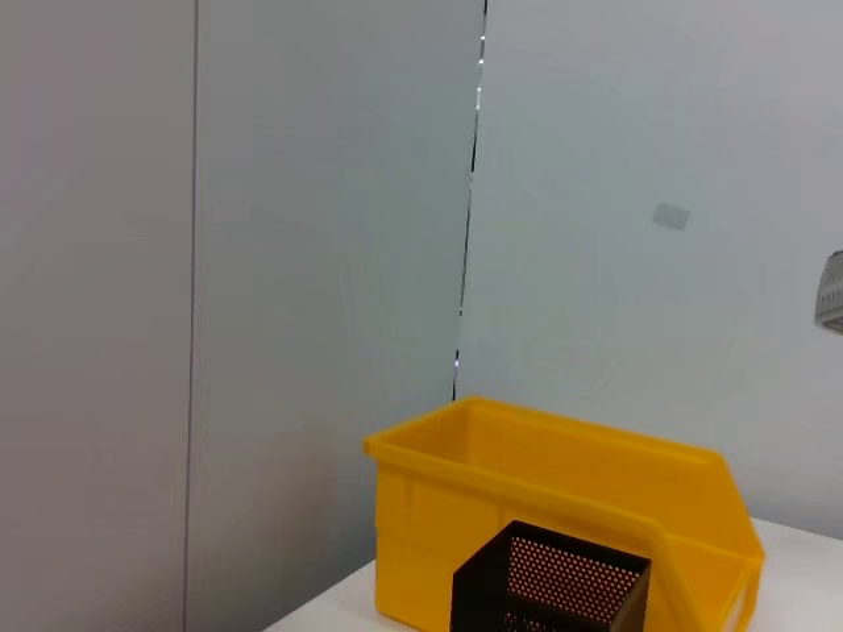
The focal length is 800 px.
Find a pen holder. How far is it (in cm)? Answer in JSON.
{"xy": [545, 586], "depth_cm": 40.6}
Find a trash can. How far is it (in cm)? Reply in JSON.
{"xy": [553, 512], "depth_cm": 42.7}
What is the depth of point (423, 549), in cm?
48.4
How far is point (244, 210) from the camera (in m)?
0.509
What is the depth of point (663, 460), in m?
0.522
